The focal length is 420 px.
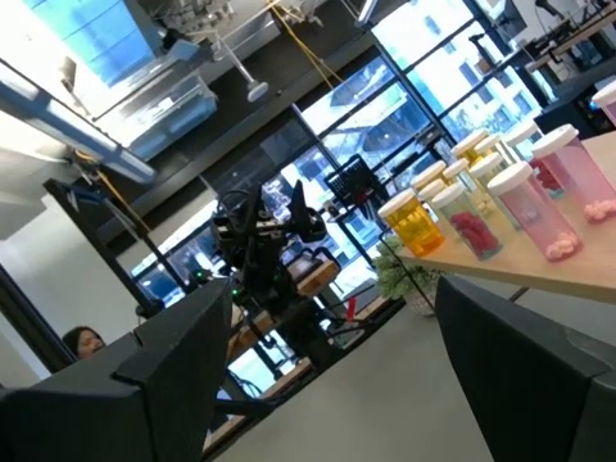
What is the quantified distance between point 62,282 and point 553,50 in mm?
3332

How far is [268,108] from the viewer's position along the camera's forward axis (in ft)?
8.394

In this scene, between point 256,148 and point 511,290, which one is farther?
point 256,148

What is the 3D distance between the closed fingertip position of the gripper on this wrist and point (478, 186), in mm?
325

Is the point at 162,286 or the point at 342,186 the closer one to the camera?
the point at 162,286

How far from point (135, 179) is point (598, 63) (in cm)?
317.7

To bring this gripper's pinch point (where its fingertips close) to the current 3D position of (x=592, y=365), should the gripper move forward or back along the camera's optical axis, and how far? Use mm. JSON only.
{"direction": "back", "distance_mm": 45}

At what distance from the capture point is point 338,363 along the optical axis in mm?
743

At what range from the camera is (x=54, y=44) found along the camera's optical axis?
168.0cm

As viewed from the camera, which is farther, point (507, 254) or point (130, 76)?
point (130, 76)

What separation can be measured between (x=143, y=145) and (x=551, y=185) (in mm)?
2300

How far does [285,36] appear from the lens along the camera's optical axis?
265.9 centimetres

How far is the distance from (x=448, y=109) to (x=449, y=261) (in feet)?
9.357

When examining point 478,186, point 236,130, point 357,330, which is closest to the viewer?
point 478,186

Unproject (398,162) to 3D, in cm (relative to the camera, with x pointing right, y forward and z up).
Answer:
(60.3, 282.4, 45.9)

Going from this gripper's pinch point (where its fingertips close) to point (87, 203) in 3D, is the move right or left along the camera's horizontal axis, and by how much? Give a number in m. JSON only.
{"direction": "left", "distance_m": 0.767}

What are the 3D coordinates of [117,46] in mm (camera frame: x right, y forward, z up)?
(-809, 1765, 782)

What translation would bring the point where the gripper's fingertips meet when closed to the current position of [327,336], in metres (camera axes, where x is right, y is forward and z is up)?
(0.027, 0.664, -0.175)

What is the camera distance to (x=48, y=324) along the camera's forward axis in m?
0.725

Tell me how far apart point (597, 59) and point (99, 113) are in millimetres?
3281

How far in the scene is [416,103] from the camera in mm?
2898

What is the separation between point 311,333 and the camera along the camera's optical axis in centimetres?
76.0

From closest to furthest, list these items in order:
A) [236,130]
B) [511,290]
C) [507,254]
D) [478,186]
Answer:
1. [507,254]
2. [478,186]
3. [511,290]
4. [236,130]

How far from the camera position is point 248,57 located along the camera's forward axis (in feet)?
8.462

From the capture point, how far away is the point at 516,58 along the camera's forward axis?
308.4 centimetres

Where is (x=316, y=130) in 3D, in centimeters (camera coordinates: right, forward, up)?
(5.2, 268.6, 64.2)

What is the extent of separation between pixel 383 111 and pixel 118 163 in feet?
5.648
